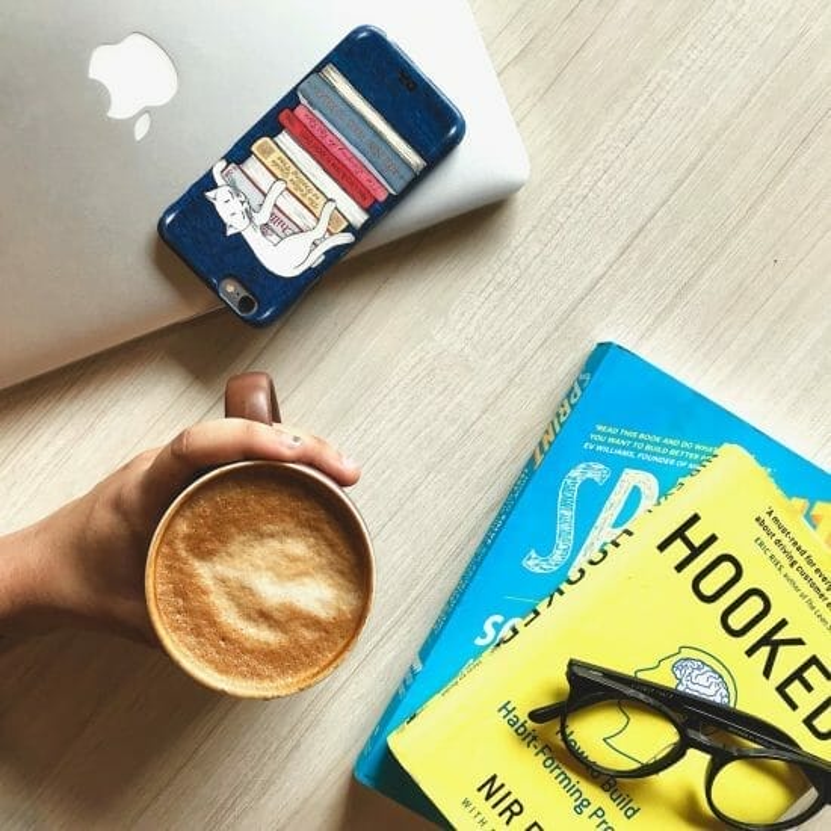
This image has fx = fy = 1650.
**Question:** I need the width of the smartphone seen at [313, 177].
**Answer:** 7.0 centimetres

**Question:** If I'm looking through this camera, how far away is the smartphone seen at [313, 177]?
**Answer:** 76.5 centimetres

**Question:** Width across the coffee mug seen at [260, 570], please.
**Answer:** 9.2 centimetres

